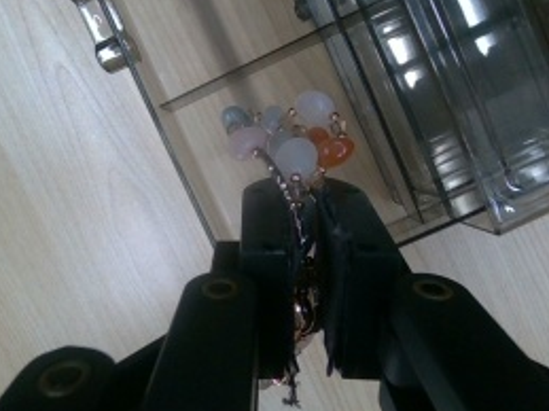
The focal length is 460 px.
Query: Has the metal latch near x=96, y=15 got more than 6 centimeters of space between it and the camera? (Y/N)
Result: Y.
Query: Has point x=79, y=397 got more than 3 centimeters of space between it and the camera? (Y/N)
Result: Y.
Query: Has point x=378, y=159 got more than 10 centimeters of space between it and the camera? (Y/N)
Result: Y.
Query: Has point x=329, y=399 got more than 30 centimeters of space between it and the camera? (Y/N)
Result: N.
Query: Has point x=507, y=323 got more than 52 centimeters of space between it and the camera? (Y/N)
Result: N.
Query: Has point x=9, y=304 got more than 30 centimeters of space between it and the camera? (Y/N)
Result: N.
